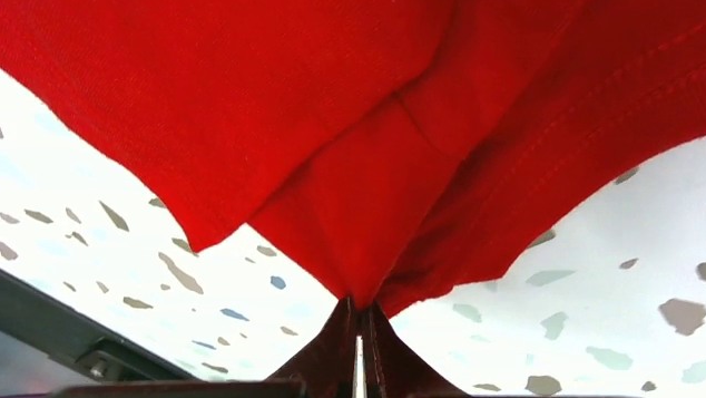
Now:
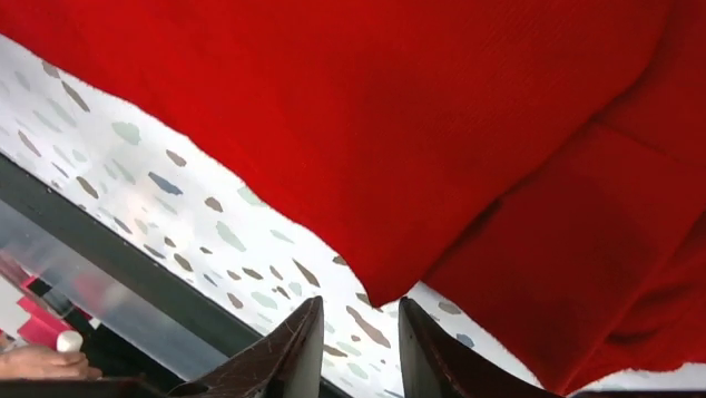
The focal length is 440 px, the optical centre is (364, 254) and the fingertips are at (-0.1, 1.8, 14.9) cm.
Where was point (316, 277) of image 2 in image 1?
[125, 220]
